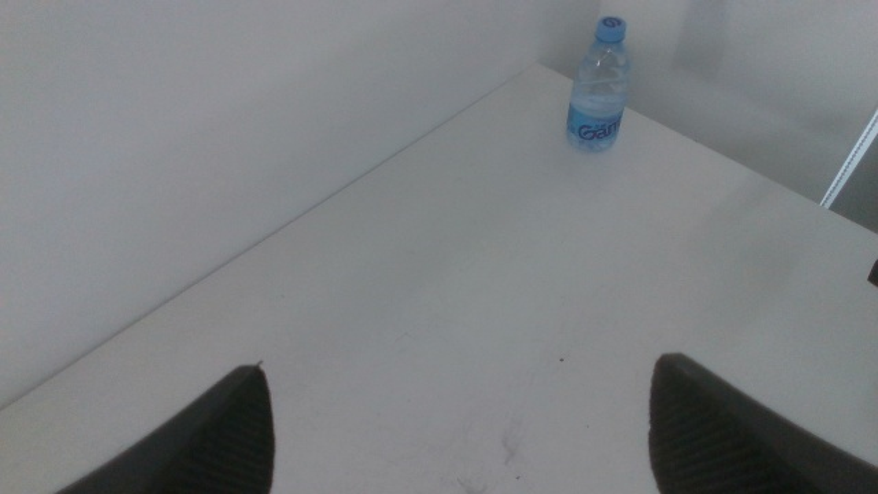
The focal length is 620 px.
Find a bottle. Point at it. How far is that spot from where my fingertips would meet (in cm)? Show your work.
Where the fingertips would meet: at (465, 399), depth ≈ 11.9 cm
Bottle: at (598, 95), depth ≈ 71.1 cm
Ahead = object depth - fingertip depth = 71.1 - 11.9 = 59.2 cm
Right of the fingertips ≈ 17.1 cm
Down from the fingertips ≈ -20.6 cm
Straight-line distance = √(ahead² + right² + down²) = √(59.2² + 17.1² + (-20.6)²) = 65.0 cm
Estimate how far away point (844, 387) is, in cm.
56.9
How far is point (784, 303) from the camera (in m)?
0.63
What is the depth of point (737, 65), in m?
0.85
